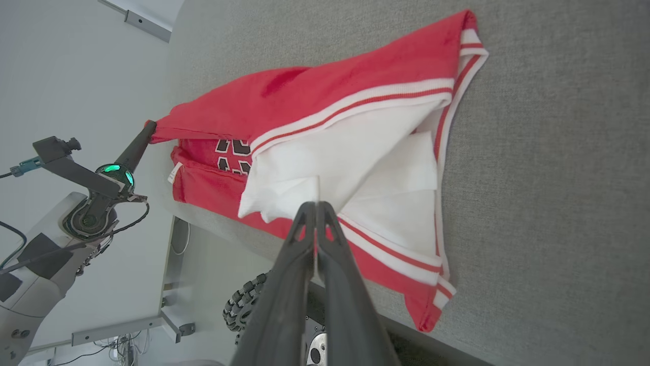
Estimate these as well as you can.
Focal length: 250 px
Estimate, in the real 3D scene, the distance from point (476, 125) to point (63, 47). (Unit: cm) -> The distance is about 107.3 cm.
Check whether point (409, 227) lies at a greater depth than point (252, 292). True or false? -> False
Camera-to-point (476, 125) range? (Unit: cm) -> Around 14.6 cm.
